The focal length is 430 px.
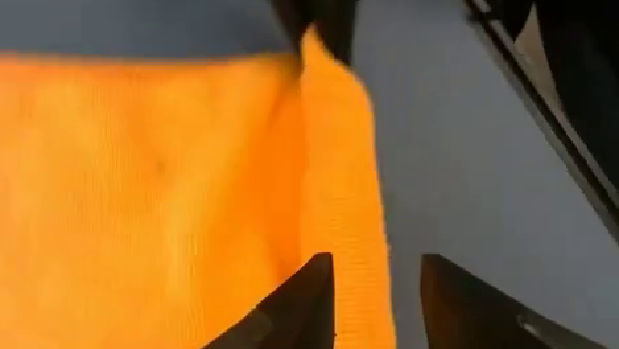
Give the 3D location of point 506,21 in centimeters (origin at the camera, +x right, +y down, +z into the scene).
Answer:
(12.0, -9.2, 25.7)

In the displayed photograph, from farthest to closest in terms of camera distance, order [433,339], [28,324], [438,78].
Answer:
1. [438,78]
2. [28,324]
3. [433,339]

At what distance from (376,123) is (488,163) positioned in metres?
0.064

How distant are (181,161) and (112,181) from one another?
0.029 meters

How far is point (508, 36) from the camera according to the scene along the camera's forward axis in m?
0.252

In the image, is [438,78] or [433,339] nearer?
[433,339]

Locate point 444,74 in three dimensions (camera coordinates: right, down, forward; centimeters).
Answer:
(7.5, -5.5, 23.7)

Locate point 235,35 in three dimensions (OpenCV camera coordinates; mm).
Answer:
(-39, -75, 239)

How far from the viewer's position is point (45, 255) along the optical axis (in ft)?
0.571

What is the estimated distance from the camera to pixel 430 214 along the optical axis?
8.23 inches

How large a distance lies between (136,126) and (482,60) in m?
0.188

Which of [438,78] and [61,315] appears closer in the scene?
[61,315]

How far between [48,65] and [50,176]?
6.0 cm

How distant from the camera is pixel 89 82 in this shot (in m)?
0.206

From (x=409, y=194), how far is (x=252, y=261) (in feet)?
0.276

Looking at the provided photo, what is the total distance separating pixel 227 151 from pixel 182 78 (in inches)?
1.84

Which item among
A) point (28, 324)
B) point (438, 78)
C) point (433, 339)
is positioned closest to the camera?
point (433, 339)

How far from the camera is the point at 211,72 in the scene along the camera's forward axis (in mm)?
217

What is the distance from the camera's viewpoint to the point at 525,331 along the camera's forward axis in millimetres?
63

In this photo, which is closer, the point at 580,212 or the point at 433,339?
the point at 433,339

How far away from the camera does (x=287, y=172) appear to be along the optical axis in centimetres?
20.3

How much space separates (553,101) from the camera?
23.7 cm

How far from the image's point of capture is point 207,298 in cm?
17.5
